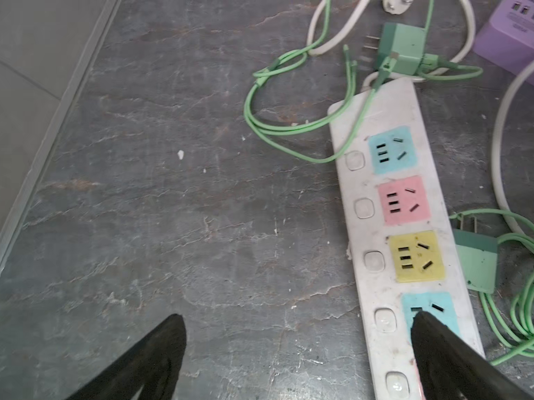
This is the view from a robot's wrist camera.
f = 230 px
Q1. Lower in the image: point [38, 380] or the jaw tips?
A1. point [38, 380]

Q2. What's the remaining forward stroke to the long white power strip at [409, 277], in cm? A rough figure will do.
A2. approximately 7 cm

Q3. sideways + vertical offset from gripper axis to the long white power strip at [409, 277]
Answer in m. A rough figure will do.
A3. right 0.09 m; down 0.05 m

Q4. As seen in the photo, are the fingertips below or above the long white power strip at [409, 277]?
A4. below

